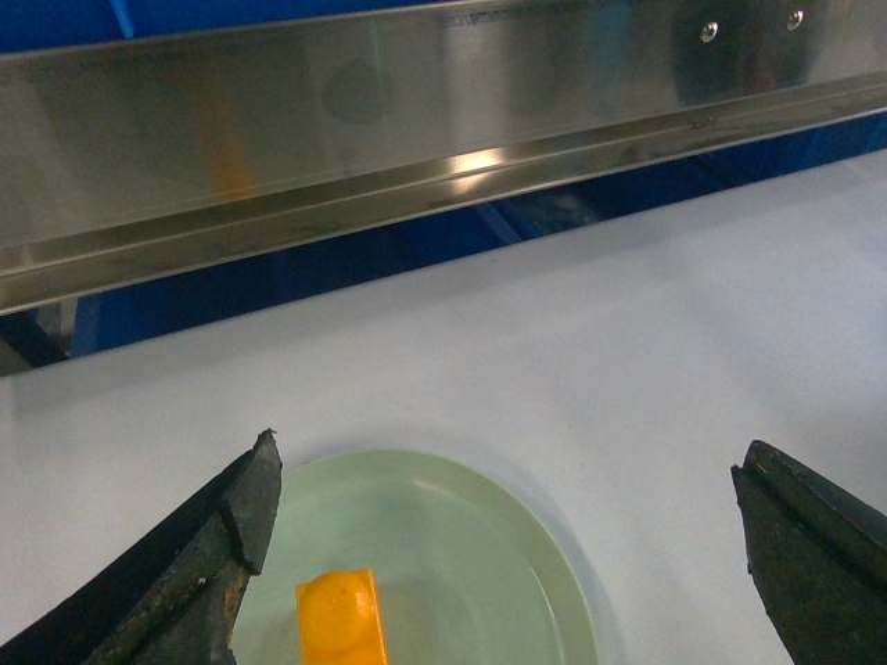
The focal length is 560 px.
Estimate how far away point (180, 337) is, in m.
0.333
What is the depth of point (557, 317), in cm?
35.9
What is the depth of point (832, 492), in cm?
8.4
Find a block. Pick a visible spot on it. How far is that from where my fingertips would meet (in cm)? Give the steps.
Where the fingertips would meet: at (505, 470), depth ~ 10.0 cm
Block: at (341, 619), depth ~ 19.1 cm
Forward = object depth - fingertip depth = 19.1 - 10.0 = 9.1 cm
Right of the fingertips ~ -4.8 cm
Down from the fingertips ~ 7.3 cm
Straight-line distance = sqrt(forward**2 + right**2 + down**2) = sqrt(9.1**2 + (-4.8)**2 + 7.3**2) = 12.6 cm
